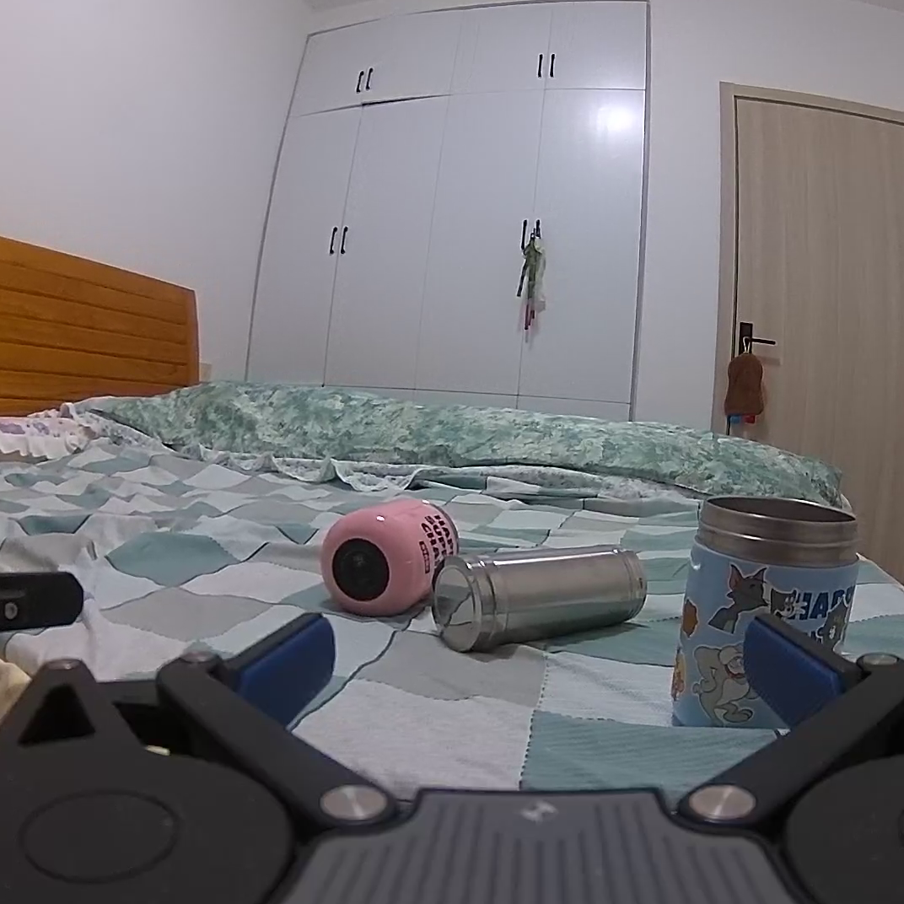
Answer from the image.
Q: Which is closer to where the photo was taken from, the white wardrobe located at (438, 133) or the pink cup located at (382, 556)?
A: The pink cup is the nearer one.
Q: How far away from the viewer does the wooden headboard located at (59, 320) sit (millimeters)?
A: That's 1469 millimeters.
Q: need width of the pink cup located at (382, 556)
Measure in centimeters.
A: About 7.9 centimeters.
